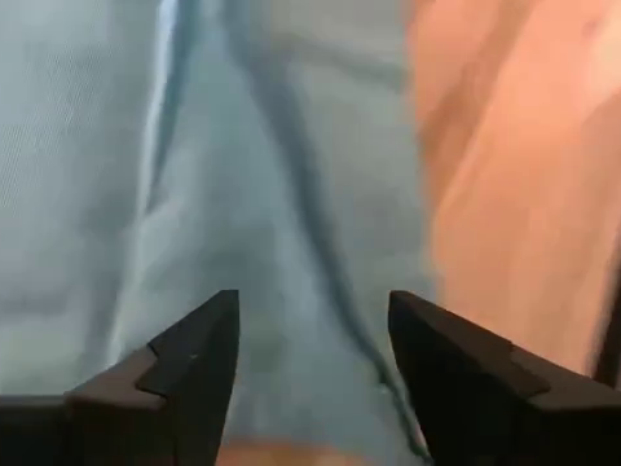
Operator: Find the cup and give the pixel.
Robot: This photo doesn't show any cup.
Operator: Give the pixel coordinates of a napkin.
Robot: (25, 181)
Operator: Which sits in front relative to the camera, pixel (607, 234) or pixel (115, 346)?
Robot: pixel (115, 346)
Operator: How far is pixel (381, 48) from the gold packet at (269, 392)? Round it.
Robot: I don't see any gold packet in this image.
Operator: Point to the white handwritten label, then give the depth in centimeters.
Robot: I can't answer that: there isn't a white handwritten label in the photo.
